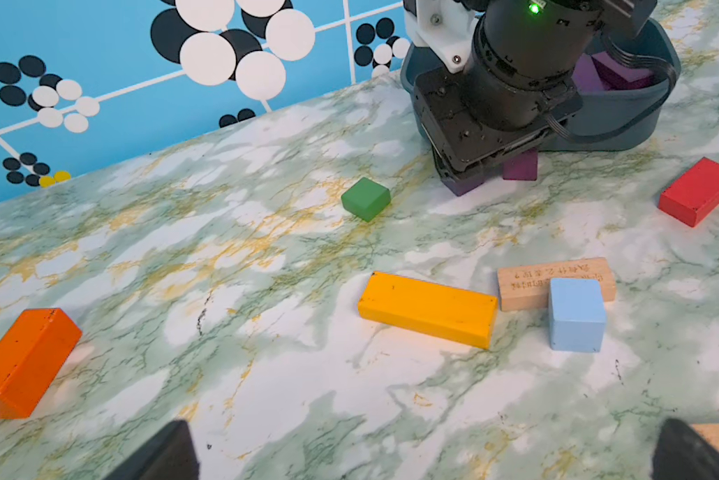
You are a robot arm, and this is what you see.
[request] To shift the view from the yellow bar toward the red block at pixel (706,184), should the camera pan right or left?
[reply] Right
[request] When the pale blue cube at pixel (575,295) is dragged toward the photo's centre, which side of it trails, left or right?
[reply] Right
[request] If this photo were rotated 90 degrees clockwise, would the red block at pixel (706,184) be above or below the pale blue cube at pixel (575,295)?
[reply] Below
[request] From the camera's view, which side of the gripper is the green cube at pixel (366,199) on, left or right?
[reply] Left
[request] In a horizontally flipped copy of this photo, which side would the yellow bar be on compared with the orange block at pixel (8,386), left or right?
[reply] Left
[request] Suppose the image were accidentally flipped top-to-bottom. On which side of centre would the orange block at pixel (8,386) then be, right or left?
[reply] Left
